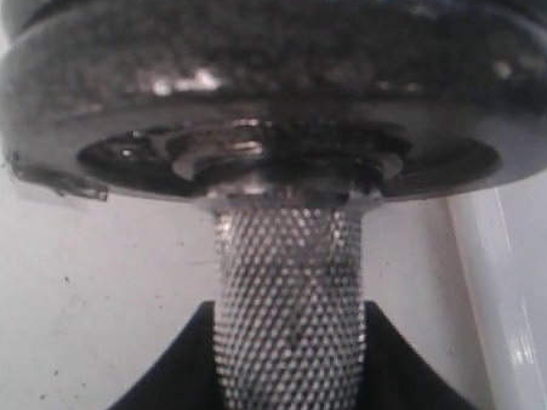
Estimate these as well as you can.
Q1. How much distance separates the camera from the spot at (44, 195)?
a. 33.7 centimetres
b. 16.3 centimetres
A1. b.

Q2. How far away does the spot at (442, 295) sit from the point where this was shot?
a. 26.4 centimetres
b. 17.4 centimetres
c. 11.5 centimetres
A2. b.

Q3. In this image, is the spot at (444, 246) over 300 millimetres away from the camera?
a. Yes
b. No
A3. b.

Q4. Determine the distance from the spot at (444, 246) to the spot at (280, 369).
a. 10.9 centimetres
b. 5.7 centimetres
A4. a.

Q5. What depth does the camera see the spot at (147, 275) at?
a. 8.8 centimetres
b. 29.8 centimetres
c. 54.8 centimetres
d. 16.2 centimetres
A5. d.

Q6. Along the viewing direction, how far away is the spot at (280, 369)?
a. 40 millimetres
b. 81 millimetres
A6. b.

